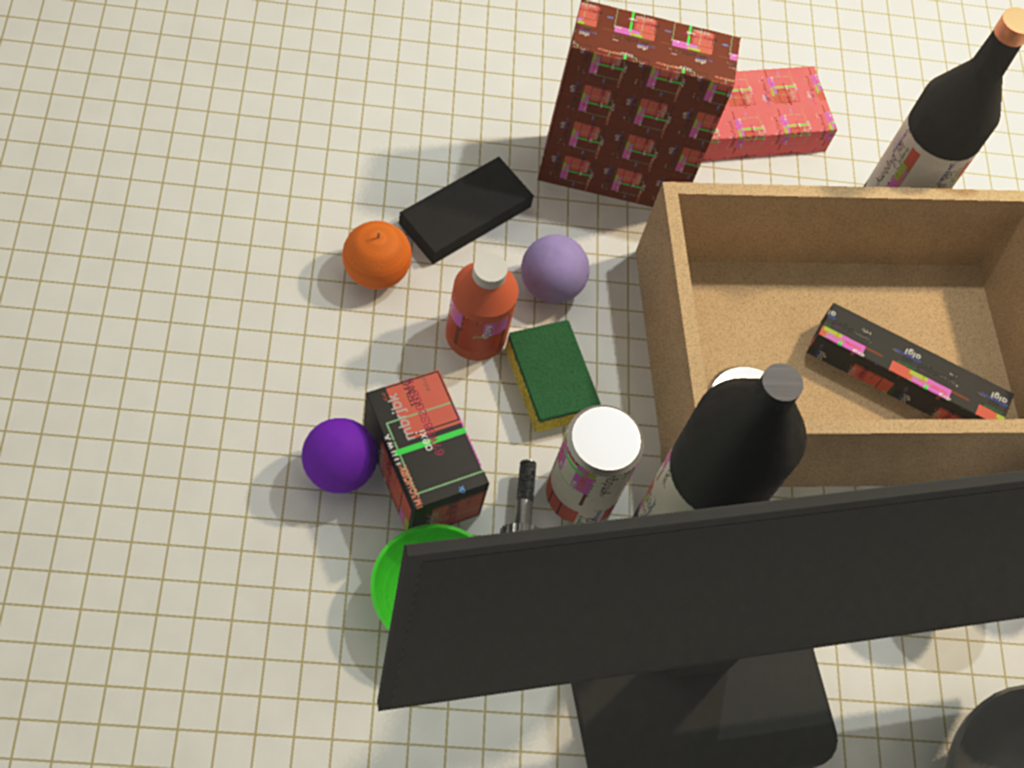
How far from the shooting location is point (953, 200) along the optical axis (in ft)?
4.192

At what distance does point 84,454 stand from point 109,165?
0.312 meters

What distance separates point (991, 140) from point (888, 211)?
0.275m

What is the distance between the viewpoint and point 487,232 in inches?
52.38

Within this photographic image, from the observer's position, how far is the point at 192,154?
1.328m

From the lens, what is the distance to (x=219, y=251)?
1.281m

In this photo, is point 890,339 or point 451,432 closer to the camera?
point 451,432

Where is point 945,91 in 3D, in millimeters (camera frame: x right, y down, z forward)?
(399, -269, 1218)

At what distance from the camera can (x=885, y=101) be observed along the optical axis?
148.3 centimetres

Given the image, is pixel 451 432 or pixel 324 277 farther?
pixel 324 277

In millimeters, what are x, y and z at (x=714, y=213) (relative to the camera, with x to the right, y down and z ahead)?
(194, -163, 1270)

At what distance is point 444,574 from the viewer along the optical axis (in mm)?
742

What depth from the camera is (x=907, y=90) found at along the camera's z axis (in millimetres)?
1495

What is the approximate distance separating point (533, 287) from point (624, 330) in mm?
105

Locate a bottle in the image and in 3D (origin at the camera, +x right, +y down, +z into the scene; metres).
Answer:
(733, 446), at (0.162, 0.046, 0.971)

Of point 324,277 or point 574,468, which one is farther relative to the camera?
point 324,277

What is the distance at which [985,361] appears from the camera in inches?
52.65

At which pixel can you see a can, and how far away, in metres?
(594,464), 1.095 metres

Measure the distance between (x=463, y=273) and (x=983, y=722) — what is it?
59.7cm
